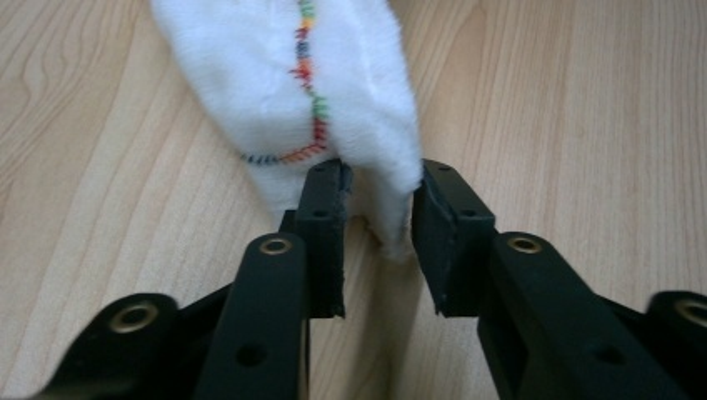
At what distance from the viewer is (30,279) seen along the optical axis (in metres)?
0.110

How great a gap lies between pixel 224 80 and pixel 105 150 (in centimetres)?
6.6

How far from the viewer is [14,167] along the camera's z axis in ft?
0.407

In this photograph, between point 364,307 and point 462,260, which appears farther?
point 364,307

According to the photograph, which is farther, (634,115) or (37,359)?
(634,115)

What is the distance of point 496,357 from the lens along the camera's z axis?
6.9 cm

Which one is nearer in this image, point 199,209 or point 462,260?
point 462,260

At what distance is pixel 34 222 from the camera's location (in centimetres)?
11.6

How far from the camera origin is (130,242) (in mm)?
114

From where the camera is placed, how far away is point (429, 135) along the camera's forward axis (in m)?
0.129

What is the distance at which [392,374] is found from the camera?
0.100m

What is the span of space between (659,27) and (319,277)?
0.582 ft

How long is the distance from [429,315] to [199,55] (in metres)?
0.096

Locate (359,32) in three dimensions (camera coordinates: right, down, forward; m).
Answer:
(0.002, -0.047, 0.102)

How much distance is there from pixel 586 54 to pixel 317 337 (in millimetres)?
149

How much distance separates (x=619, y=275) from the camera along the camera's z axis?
0.364 ft

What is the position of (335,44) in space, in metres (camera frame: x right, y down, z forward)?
(-0.005, -0.043, 0.100)

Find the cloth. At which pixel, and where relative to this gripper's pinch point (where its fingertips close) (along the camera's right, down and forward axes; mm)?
(285,75), offset (-22, -27, -17)
